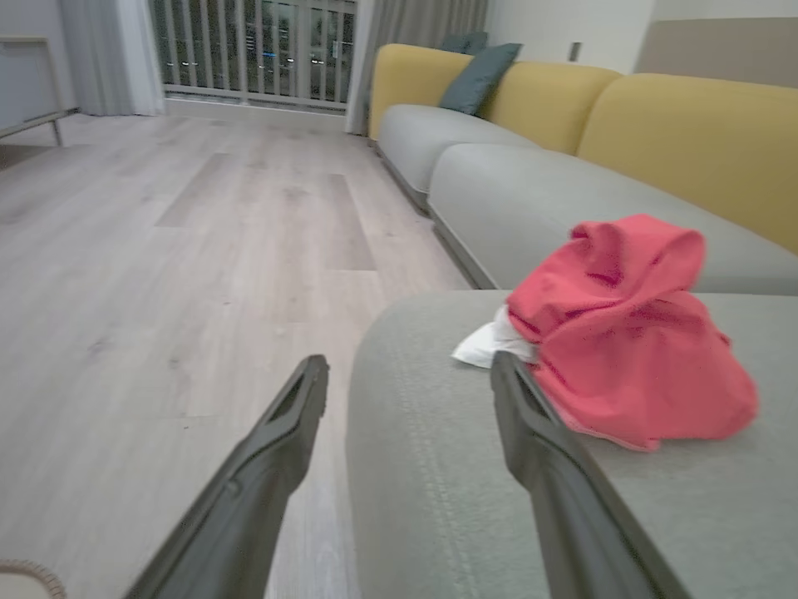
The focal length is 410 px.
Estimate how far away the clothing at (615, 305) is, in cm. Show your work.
Physical size ≈ 16.1 cm
Edges: (587, 222), (662, 439)
Size in pixels = √((662 − 587)² + (439 − 222)²) = 230 px
Depth = focal length × physical size / size in pixels = 410 × 16.1 / 230 = 28.7 cm
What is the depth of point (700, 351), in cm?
26.6
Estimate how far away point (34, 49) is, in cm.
185.8
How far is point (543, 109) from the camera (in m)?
1.934
